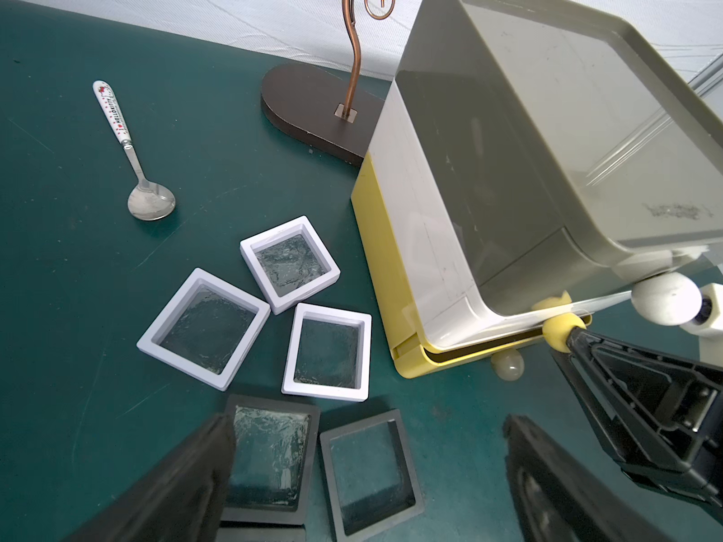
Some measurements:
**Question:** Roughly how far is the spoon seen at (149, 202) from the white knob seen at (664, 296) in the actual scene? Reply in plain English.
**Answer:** Just about 37.8 centimetres.

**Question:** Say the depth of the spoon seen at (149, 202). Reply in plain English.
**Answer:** I'd estimate 26.9 centimetres.

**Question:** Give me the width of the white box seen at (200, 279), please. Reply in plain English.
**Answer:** The white box seen at (200, 279): about 7.0 centimetres.

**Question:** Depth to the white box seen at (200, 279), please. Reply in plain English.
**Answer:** The camera is 25.2 centimetres from the white box seen at (200, 279).

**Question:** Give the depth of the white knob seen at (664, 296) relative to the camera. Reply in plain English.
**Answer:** Somewhere near 16.6 centimetres.

